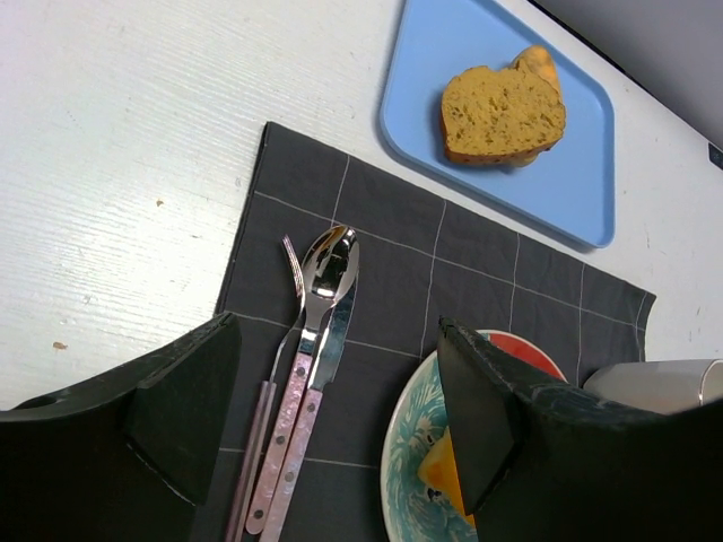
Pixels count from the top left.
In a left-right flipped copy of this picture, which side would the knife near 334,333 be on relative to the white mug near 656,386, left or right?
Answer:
right
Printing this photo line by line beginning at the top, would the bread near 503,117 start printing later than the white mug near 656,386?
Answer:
no
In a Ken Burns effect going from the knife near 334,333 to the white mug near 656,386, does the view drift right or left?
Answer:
right
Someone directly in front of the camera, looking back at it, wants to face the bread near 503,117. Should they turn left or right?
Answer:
left
